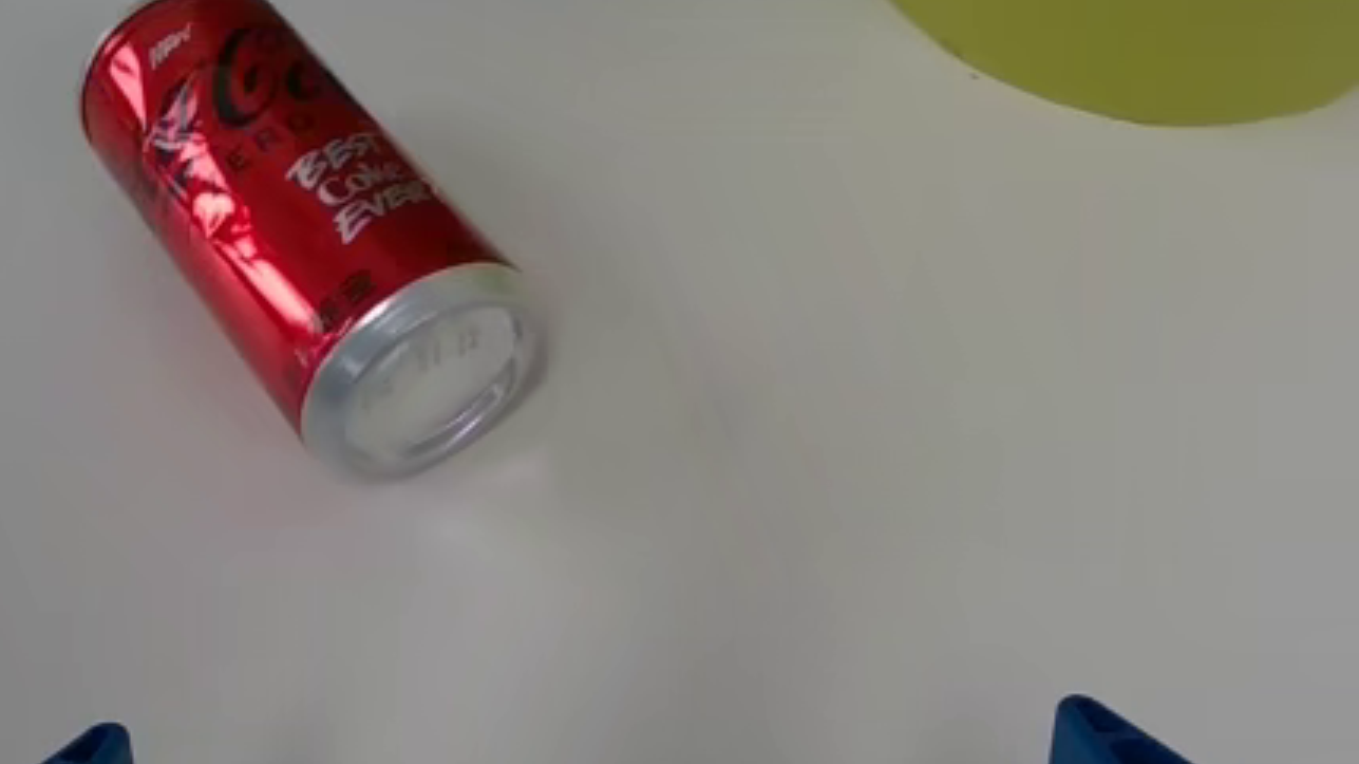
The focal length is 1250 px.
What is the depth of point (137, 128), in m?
0.25
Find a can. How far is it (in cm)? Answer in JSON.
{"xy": [308, 233], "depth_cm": 22.4}
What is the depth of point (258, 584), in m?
0.24
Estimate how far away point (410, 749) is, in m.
0.22
